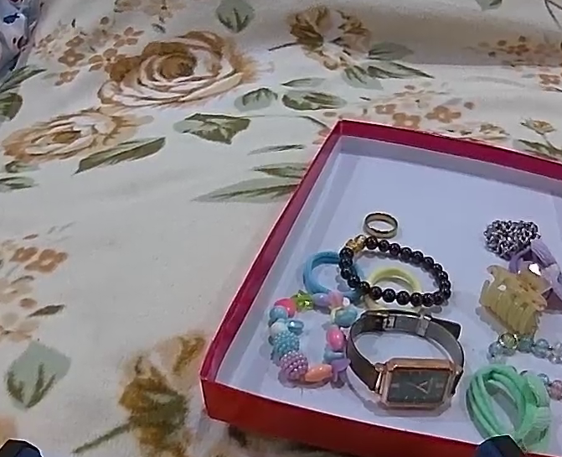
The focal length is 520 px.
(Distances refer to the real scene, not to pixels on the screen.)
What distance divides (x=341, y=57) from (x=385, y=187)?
0.921ft

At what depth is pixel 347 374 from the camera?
24.1 cm

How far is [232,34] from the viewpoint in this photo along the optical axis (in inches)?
23.73

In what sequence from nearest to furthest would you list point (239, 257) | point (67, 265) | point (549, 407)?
1. point (549, 407)
2. point (239, 257)
3. point (67, 265)

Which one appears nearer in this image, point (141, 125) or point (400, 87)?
point (141, 125)

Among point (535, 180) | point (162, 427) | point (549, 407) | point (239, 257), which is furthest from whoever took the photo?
point (535, 180)

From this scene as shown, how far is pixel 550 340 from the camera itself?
0.850 feet

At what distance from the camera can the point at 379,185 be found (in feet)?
1.289

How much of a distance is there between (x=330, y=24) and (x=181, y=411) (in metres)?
0.512

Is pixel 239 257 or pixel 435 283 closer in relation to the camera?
pixel 435 283

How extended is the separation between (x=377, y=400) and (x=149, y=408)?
0.113 meters

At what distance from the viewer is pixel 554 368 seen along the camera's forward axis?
24.1 centimetres

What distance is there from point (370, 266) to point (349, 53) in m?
0.388

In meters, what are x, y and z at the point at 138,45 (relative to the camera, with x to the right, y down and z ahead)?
(-0.173, -0.231, 0.600)

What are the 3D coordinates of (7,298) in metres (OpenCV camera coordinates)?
(-0.191, 0.045, 0.324)

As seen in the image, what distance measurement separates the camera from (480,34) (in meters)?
0.595

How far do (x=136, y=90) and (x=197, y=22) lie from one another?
0.373 ft

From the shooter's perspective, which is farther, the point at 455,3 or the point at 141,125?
the point at 455,3

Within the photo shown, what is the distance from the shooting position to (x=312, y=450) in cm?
21.3

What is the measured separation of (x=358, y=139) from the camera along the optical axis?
0.432 meters

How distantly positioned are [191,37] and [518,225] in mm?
441

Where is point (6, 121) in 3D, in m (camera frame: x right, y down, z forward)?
(-0.337, -0.142, 0.569)

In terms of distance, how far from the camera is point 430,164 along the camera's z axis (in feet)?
1.379
